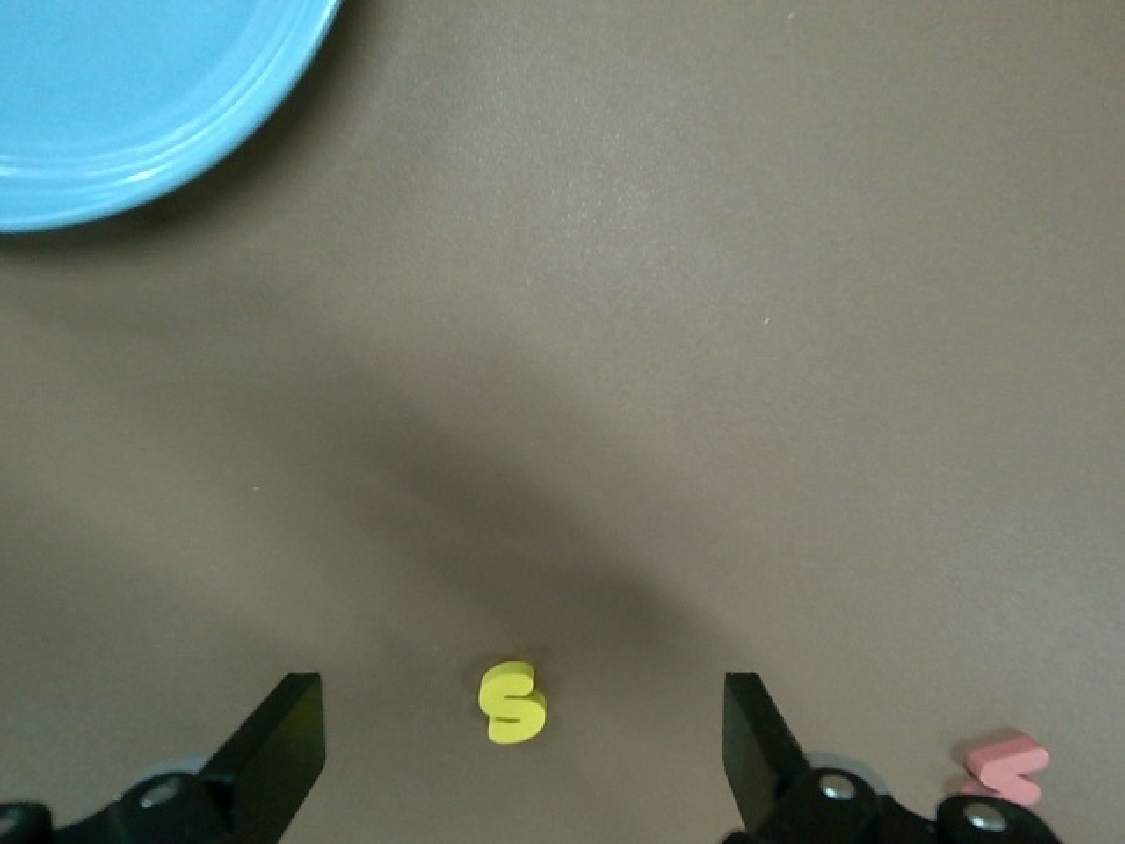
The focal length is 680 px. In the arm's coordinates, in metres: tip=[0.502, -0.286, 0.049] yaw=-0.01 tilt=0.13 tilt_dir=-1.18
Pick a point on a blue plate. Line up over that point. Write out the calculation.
Blue plate: pixel (123, 106)
Going straight down, the gripper lands at: (526, 585)
Offset right in the picture ≈ -0.103 m
Offset up in the picture ≈ 0.144 m
Picture right, in the arm's axes = (cos(yaw), sin(yaw)) = (cos(-0.01), sin(-0.01)) = (1.000, -0.010)
Picture up, in the arm's axes = (-sin(yaw), cos(yaw)) = (0.010, 1.000)
Move = offset right * picture right + offset up * picture up = -0.103 * (1.000, -0.010) + 0.144 * (0.010, 1.000) = (-0.102, 0.145) m
Goal = tip + move = (0.502, -0.286) + (-0.102, 0.145) = (0.400, -0.141) m
Distance to move = sqrt((-0.102)^2 + 0.145^2) = 0.177 m
Lined up to begin with (within 0.02 m)? 0.177 >= 0.02, so no
